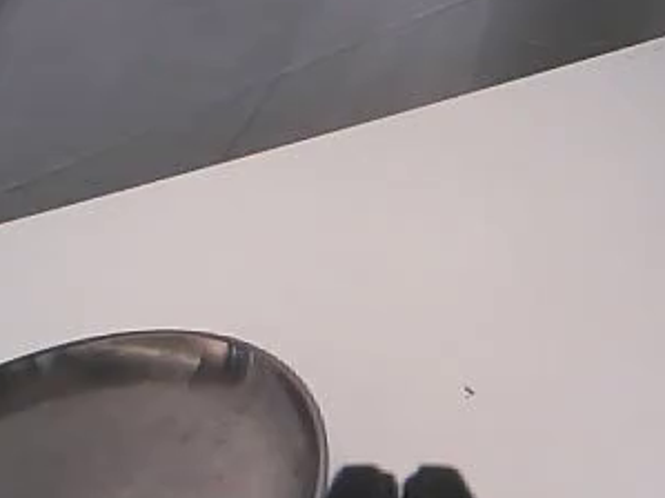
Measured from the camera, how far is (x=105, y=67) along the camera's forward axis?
3.764 feet

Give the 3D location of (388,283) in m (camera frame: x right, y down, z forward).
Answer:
(0.026, 0.016, 0.518)

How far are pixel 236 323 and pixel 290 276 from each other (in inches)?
1.56

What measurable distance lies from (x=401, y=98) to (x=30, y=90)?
1.257 feet

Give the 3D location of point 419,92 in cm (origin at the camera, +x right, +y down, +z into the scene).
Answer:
(9.0, -16.1, 113.2)

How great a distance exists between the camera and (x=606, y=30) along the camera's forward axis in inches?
42.94

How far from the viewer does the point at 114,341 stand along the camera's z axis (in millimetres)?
511

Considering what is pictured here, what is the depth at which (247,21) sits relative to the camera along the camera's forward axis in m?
1.117

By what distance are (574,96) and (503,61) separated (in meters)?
0.490

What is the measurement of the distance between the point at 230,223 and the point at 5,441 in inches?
7.25

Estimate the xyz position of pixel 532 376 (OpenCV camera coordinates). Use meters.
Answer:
(0.079, 0.050, 0.427)

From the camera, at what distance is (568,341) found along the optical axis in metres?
0.439

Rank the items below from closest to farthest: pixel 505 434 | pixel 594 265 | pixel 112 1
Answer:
pixel 505 434 → pixel 594 265 → pixel 112 1

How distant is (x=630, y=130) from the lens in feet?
1.896

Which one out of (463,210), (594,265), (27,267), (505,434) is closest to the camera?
(505,434)

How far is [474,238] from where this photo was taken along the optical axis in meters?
0.530

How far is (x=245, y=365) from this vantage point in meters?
0.465

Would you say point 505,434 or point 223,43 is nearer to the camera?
point 505,434

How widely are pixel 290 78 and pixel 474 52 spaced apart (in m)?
0.191

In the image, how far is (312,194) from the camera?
2.042 feet

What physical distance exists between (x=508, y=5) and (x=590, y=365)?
72.7 cm

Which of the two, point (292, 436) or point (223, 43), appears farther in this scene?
point (223, 43)

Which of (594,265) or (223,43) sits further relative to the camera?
(223,43)
